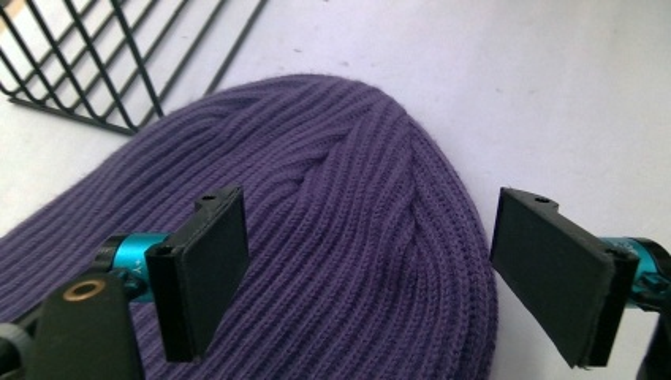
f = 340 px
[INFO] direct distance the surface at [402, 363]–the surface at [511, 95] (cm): 12.7
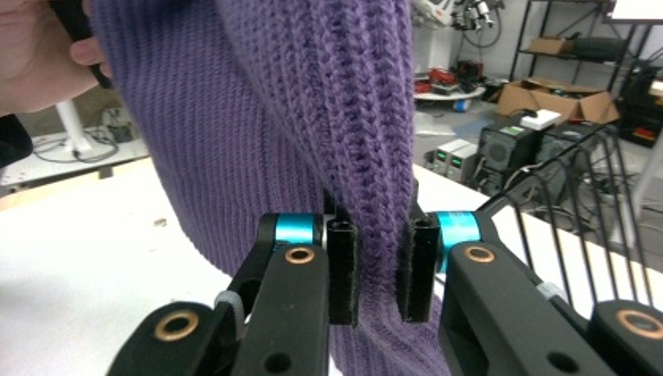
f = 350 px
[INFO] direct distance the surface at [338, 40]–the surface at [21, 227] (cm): 55.2
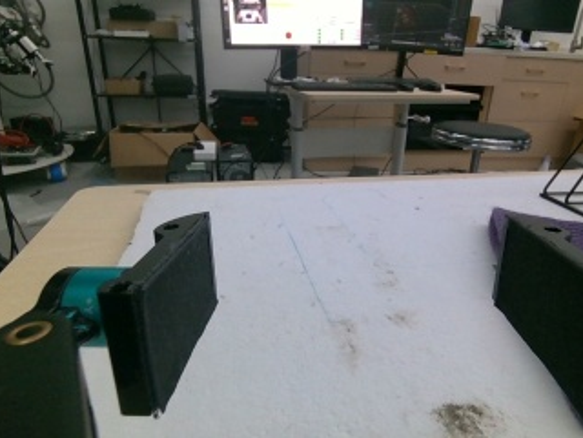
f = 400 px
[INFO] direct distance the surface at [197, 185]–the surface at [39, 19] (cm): 297.2
